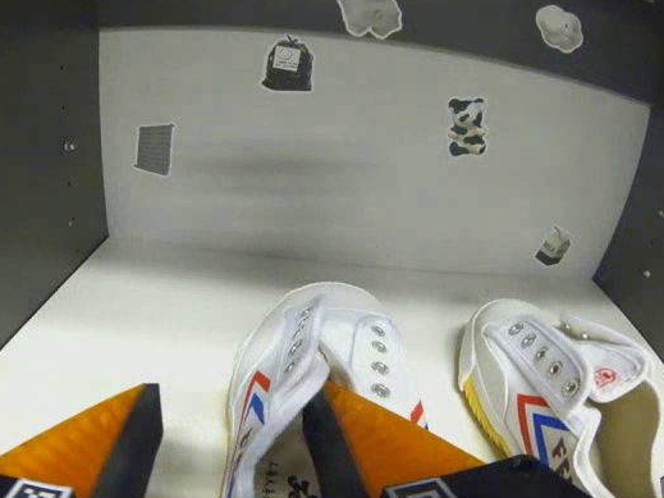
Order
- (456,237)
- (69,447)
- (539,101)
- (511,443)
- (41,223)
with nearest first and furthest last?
1. (69,447)
2. (511,443)
3. (41,223)
4. (539,101)
5. (456,237)

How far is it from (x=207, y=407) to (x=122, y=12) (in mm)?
292

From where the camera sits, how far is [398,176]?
30.2 cm

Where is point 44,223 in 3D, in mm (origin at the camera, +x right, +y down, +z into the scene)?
(-183, -15, 215)

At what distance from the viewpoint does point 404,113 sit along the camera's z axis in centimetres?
27.0

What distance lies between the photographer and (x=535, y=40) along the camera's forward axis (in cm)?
23.3

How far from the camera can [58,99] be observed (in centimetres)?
19.9

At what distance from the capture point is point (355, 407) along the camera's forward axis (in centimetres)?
13.4

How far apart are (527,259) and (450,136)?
15.8 cm

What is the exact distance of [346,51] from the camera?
240mm

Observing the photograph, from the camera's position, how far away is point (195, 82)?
24.9 centimetres

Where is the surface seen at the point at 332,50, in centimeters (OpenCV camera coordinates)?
(0.6, -14.5, 23.9)

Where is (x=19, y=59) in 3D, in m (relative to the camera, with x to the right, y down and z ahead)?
(-0.162, -0.114, 0.148)

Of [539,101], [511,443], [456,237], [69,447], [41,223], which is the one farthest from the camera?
[456,237]

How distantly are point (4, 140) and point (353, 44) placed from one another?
22.4 cm

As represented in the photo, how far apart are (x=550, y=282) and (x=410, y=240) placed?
162 mm

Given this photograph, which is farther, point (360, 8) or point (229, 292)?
point (229, 292)

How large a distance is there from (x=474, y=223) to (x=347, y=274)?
0.117 metres

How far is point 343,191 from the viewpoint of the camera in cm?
30.9

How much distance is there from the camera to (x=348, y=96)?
261mm

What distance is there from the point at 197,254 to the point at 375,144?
17.6 centimetres

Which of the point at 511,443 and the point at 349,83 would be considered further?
the point at 349,83
